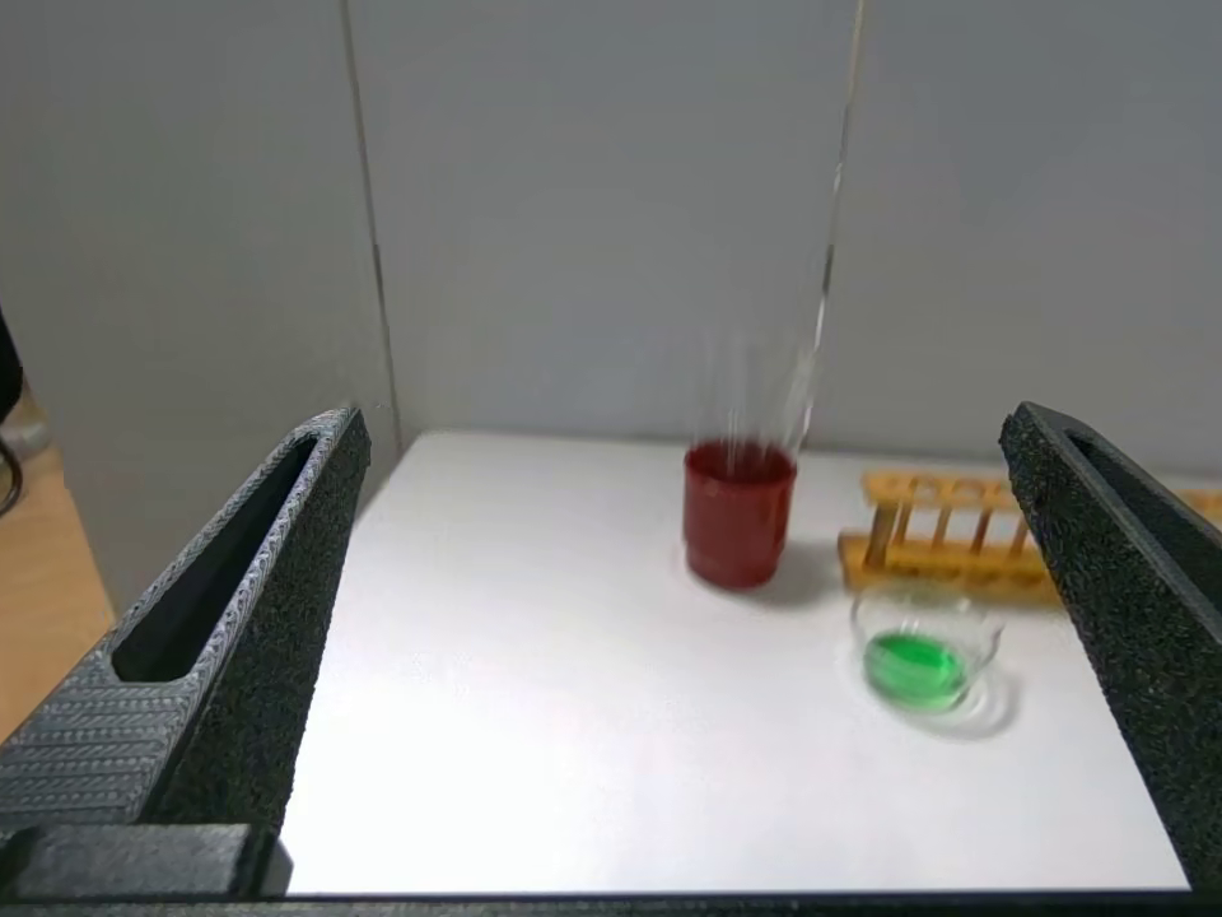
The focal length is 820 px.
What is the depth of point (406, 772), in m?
0.454
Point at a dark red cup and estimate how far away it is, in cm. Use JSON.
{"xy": [721, 469], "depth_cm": 61.3}
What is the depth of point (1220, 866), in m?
0.078
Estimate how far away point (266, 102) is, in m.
0.696
